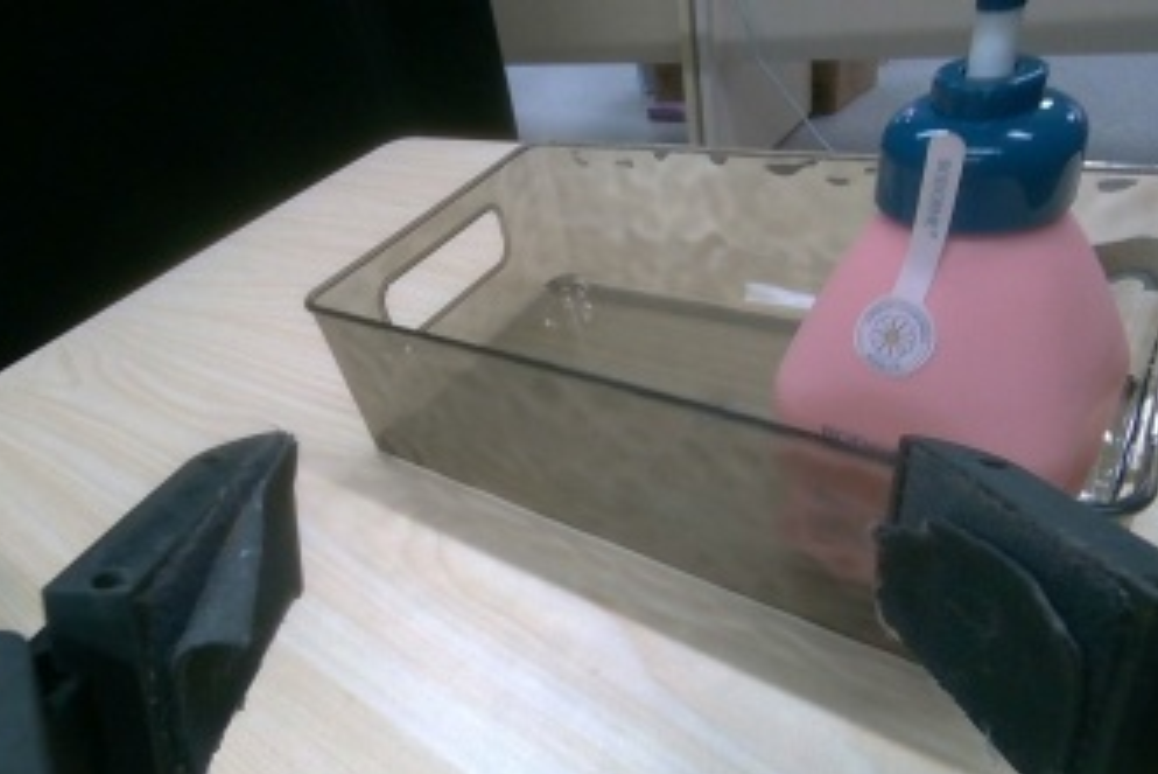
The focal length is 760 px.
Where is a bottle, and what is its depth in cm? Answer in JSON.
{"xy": [956, 344], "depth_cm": 16.2}
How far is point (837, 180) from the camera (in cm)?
30.0
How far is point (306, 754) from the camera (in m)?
0.233
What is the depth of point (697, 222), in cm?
34.6
